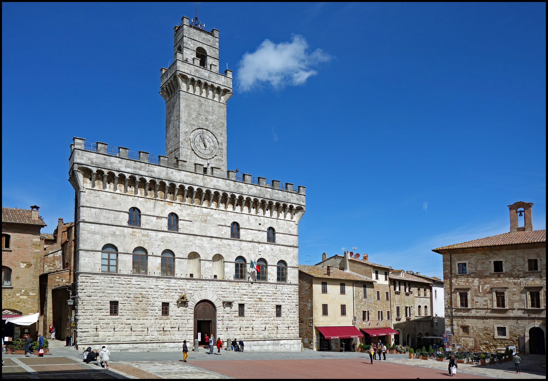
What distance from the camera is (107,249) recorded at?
107 feet

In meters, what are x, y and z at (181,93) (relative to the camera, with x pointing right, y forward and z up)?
(-7.97, 39.75, 8.33)

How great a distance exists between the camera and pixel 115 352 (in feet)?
99.5

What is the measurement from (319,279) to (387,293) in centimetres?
1192

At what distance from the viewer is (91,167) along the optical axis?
1280 inches

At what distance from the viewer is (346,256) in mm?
53812

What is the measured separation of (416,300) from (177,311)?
113 feet

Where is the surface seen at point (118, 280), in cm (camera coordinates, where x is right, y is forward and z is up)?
(-1090, 3241, -630)

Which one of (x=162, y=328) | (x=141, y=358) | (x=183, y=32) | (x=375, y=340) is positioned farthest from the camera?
(x=375, y=340)

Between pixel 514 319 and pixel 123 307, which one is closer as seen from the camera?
pixel 123 307

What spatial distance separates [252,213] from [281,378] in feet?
65.8

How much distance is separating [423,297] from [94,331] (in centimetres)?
4267

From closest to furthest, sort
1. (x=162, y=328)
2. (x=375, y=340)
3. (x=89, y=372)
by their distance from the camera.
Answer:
(x=89, y=372)
(x=162, y=328)
(x=375, y=340)

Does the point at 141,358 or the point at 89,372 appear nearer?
the point at 89,372

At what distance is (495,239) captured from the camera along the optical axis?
1626 inches

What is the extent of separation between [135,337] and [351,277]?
24.3 meters

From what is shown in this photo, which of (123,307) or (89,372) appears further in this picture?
(123,307)

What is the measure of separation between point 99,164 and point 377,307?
108 feet

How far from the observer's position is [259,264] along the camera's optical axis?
132ft

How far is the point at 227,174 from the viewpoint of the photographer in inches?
1566

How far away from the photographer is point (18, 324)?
31.1 meters

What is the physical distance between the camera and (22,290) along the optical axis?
34281mm

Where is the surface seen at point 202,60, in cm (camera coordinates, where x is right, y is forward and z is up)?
(-677, 4356, 1226)
